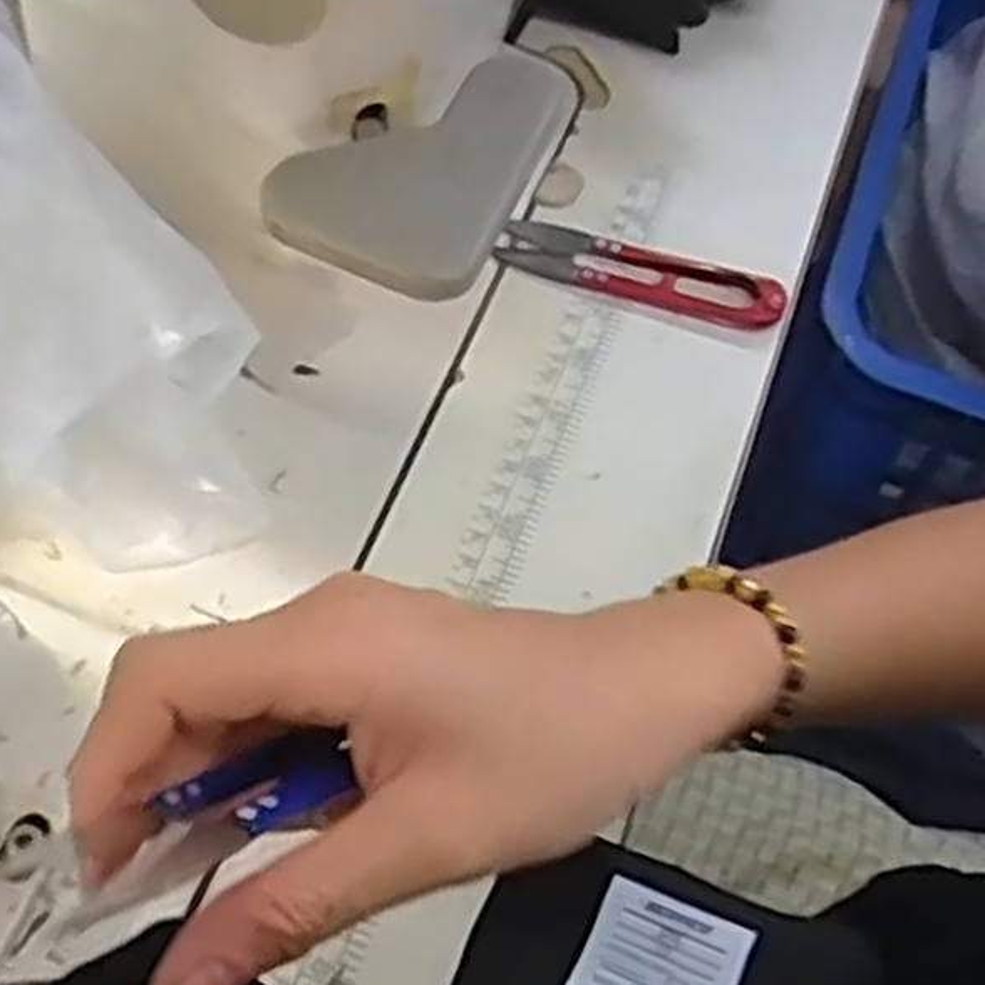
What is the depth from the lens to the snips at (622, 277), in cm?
50.0
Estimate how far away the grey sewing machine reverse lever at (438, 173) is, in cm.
41.8
